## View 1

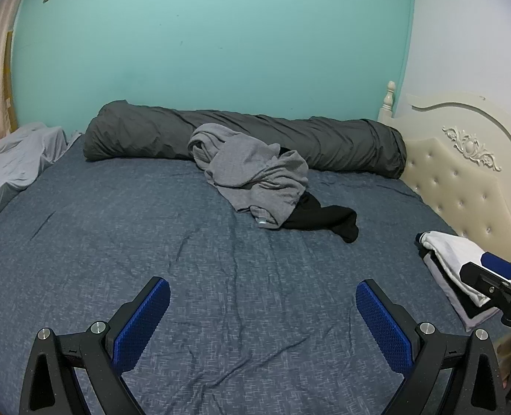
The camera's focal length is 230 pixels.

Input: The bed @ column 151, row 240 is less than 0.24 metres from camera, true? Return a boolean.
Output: false
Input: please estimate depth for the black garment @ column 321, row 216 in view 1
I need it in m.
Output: 0.705
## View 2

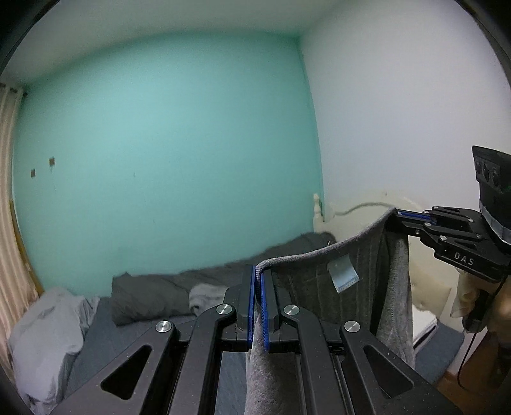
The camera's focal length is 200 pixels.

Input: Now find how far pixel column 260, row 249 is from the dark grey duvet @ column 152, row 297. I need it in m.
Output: 0.880
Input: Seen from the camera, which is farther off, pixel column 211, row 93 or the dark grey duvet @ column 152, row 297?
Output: pixel column 211, row 93
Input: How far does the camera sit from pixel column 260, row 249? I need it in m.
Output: 1.542
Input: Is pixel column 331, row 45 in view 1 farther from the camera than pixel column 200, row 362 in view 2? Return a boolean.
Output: true
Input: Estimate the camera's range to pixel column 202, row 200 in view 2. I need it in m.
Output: 1.337
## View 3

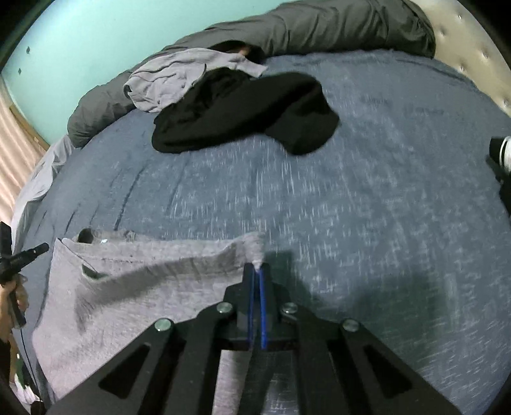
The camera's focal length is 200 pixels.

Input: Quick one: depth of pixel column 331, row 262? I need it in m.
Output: 0.137
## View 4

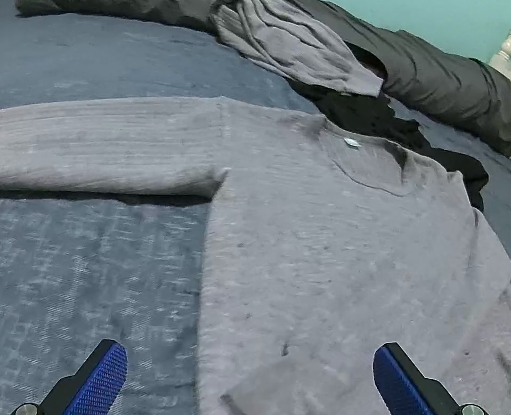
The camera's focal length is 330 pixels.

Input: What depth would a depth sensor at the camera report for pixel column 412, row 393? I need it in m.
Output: 0.075
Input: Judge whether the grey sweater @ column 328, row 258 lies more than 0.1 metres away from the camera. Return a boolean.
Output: true
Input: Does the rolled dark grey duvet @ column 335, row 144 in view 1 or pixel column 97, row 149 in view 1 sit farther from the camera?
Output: rolled dark grey duvet @ column 335, row 144 in view 1
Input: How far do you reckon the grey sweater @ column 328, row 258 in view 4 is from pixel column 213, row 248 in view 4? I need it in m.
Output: 0.106
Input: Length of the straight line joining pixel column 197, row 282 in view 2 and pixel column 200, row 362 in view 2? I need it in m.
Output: 1.287
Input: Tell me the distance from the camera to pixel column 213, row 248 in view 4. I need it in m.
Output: 0.233
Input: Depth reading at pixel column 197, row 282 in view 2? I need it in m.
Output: 1.218
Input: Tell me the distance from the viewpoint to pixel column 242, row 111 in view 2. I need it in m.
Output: 1.324
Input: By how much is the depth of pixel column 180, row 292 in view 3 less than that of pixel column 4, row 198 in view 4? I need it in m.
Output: 0.062
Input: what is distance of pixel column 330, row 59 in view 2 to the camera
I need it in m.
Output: 1.085
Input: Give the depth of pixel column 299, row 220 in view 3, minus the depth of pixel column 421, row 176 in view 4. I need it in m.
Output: -0.319
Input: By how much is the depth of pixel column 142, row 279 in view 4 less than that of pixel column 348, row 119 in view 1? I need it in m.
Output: 1.049
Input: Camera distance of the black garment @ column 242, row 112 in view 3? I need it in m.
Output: 0.228
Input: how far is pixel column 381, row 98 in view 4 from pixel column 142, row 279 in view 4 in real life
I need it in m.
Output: 0.613
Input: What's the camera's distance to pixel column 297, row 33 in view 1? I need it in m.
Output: 0.971
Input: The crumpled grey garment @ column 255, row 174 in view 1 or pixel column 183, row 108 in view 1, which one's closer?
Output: crumpled grey garment @ column 255, row 174 in view 1
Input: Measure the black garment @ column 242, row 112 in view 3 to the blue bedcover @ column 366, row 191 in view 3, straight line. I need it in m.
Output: 0.179
